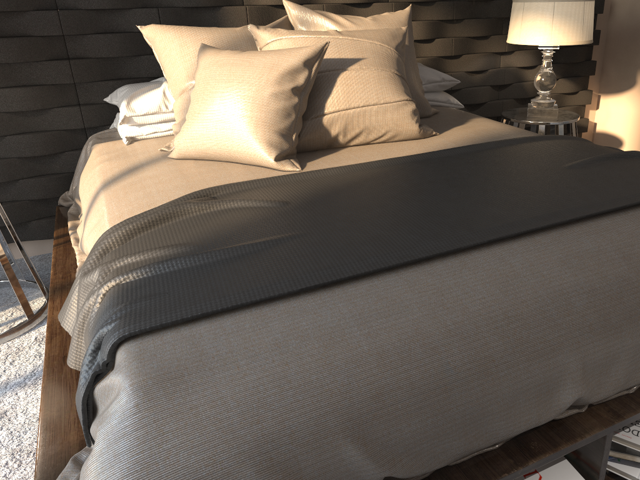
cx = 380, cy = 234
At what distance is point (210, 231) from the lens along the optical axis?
4.28ft

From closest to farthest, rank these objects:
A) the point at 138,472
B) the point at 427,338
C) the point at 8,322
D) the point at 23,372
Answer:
the point at 138,472 < the point at 427,338 < the point at 23,372 < the point at 8,322

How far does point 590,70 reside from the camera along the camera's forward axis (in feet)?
12.5

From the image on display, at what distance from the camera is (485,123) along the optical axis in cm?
238

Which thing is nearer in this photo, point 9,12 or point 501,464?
point 501,464

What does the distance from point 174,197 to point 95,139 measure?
1.05 metres

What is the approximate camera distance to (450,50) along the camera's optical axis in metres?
3.24

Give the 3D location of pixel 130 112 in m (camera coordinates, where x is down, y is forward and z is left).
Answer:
(-0.48, 2.14, 0.98)

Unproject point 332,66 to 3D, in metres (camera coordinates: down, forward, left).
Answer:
(-0.60, 1.96, 0.17)

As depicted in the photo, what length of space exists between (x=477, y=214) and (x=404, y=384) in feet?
1.76

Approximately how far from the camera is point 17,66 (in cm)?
234

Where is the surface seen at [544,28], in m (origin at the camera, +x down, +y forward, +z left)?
(-1.07, 2.86, -0.85)

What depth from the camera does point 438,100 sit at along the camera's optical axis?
9.11ft

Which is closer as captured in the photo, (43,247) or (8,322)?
(8,322)

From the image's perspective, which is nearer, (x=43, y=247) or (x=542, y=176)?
(x=542, y=176)

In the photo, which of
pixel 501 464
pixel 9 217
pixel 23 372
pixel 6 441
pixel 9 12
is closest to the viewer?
pixel 501 464

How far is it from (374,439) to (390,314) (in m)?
0.23

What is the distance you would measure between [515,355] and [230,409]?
0.54m

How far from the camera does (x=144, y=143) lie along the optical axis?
2.18m

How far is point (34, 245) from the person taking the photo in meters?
2.65

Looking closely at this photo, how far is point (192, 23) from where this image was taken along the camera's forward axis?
8.47 feet

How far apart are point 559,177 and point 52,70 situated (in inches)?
84.9

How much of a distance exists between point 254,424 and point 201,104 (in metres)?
1.24
